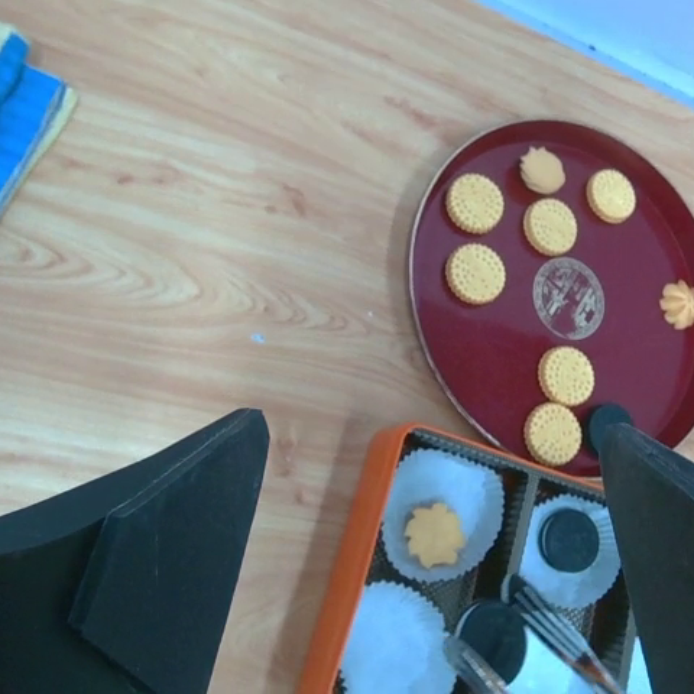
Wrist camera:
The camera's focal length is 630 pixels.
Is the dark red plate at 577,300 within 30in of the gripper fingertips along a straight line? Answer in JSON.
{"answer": true}
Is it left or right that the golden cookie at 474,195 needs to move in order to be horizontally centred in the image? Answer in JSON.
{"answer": "left"}
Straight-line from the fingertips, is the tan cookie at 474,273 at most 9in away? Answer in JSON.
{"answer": false}
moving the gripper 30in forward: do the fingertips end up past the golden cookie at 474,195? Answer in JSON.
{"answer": true}
